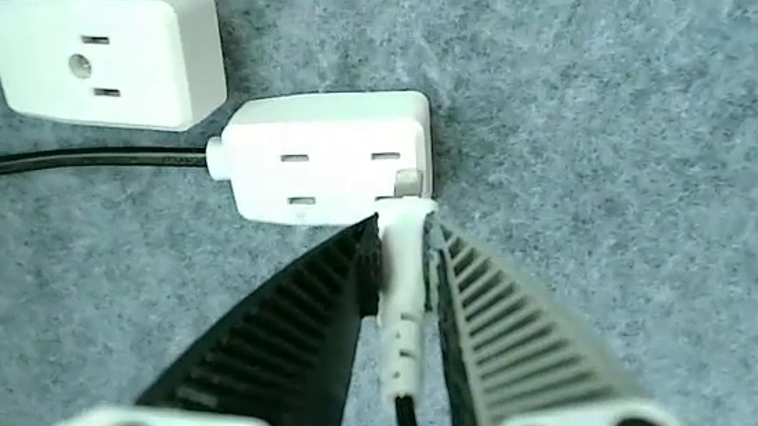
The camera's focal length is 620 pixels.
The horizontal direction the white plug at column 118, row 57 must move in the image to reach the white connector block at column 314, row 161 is right.
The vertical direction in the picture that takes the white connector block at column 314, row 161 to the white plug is up.
